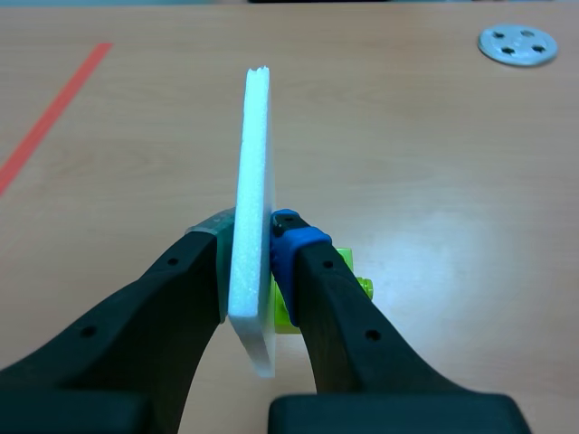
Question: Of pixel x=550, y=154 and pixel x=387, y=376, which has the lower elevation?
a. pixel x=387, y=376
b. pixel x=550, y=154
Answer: b.

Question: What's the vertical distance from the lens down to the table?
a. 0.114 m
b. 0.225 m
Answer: b.

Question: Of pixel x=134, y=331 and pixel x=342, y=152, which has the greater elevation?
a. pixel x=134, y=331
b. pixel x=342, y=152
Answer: a.

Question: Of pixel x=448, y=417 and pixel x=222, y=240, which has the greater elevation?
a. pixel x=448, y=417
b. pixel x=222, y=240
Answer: a.

